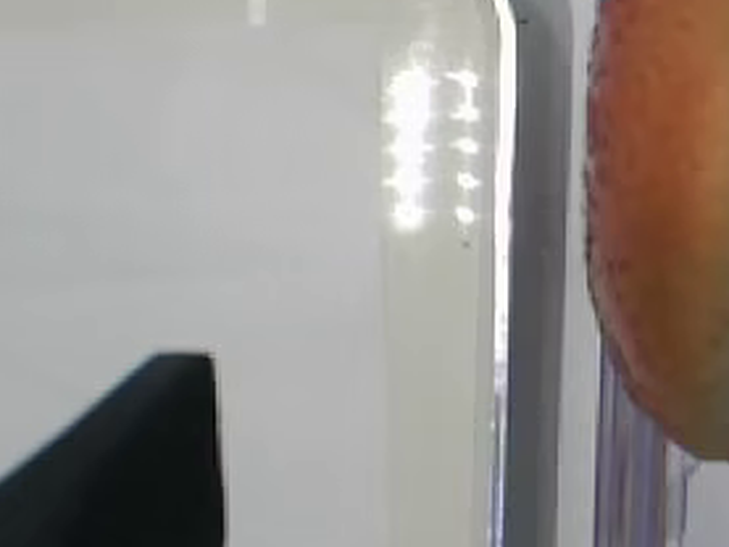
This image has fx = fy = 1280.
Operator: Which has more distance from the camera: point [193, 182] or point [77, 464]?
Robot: point [193, 182]
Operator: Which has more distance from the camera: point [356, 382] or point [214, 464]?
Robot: point [356, 382]
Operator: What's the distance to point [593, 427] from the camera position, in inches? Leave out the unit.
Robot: 10.8
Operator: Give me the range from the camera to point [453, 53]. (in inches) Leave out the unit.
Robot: 10.6
